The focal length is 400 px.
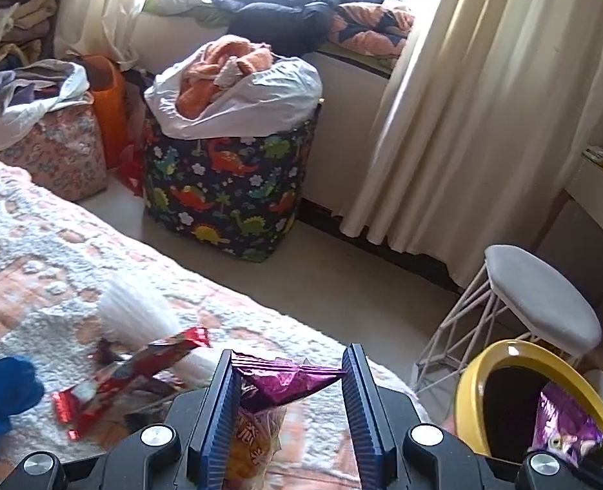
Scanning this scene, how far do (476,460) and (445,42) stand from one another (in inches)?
47.46

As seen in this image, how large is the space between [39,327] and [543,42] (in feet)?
4.499

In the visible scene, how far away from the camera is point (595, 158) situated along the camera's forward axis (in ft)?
3.377

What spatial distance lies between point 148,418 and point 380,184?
1.137 meters

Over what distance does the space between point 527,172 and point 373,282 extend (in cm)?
64.6

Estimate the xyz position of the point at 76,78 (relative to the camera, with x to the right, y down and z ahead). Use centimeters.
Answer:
(-73.8, -56.5, 108.4)

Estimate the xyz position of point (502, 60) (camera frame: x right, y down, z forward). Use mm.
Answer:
(618, -571, 1013)

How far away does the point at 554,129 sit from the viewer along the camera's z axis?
3.283 feet

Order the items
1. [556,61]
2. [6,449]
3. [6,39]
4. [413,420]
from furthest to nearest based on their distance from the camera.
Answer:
1. [6,39]
2. [556,61]
3. [6,449]
4. [413,420]

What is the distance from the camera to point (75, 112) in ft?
3.549

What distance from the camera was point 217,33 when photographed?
1329mm

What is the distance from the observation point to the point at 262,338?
12.22 inches

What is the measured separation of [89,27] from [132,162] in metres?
0.596

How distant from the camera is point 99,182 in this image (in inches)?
50.57

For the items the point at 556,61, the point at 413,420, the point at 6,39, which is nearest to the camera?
the point at 413,420

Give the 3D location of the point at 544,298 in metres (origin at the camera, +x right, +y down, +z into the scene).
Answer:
(0.514, 0.104, 0.720)

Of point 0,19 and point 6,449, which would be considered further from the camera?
point 0,19

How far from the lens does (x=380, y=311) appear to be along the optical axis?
125.7cm

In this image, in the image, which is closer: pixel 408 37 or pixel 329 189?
pixel 408 37

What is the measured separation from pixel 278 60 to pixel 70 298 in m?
1.014

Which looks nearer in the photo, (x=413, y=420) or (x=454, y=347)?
(x=413, y=420)

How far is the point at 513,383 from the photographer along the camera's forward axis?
365 millimetres

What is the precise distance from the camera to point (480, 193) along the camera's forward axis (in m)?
1.228
